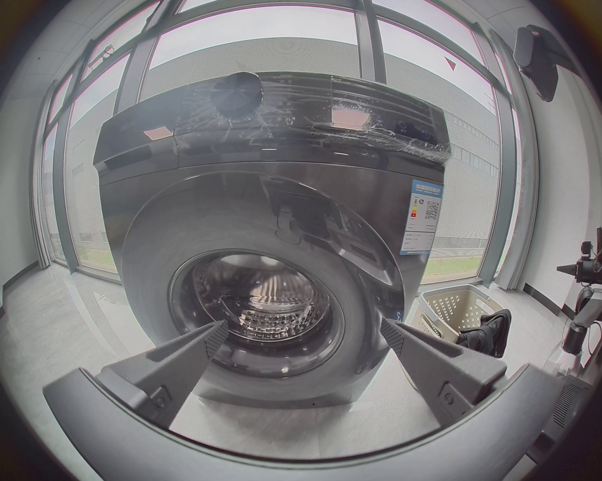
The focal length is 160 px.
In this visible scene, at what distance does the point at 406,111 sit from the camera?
150mm

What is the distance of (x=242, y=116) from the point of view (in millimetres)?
144

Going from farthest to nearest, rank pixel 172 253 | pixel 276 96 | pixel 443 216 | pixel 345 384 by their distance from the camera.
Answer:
pixel 443 216, pixel 345 384, pixel 172 253, pixel 276 96

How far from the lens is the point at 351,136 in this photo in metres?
0.156

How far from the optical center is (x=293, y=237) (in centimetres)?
17.5

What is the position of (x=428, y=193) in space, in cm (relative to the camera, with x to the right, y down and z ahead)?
(18.0, -6.6, 18.9)

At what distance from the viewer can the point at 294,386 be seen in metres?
0.277

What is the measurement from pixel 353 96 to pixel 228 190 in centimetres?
18.0

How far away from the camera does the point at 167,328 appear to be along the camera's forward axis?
0.224m

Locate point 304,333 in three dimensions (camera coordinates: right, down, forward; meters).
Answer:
(0.009, 0.222, 0.356)

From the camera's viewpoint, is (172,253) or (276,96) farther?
(172,253)

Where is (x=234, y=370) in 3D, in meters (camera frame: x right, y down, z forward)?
(-0.148, 0.290, 0.288)

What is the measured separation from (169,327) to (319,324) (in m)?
0.307

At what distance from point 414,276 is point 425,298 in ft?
1.444

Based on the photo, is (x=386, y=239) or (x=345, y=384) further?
(x=345, y=384)

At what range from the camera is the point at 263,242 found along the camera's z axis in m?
0.180

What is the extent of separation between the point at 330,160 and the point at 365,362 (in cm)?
33.0

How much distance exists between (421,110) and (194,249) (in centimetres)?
35.5

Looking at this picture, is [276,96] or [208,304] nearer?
[276,96]

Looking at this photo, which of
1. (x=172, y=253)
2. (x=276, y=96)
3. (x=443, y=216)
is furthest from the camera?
(x=443, y=216)

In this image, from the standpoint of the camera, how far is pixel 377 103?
0.148 m

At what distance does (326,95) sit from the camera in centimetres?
14.5

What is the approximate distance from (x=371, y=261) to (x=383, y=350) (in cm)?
18.2
